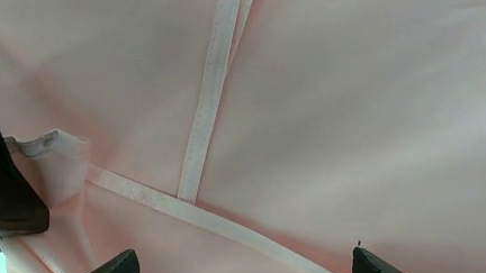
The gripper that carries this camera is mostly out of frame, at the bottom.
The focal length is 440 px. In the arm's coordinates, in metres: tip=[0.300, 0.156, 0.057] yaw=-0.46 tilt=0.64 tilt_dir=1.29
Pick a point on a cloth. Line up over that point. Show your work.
Cloth: pixel (269, 101)
Going straight down, the gripper lands at: (257, 222)
Offset right in the image ~ 0.006 m
Offset up in the image ~ 0.052 m
Image right, in the arm's axes = (cos(yaw), sin(yaw)) = (cos(-0.46), sin(-0.46)) = (0.896, -0.444)
Image up, in the arm's axes = (-sin(yaw), cos(yaw)) = (0.444, 0.896)
Move = offset right * image right + offset up * image up = 0.006 * (0.896, -0.444) + 0.052 * (0.444, 0.896) = (0.028, 0.044) m
Goal = tip + move = (0.300, 0.156) + (0.028, 0.044) = (0.328, 0.200) m
Distance to move = sqrt(0.028**2 + 0.044**2) = 0.052 m
Already lined up (within 0.02 m)? 0.052 >= 0.02, so no
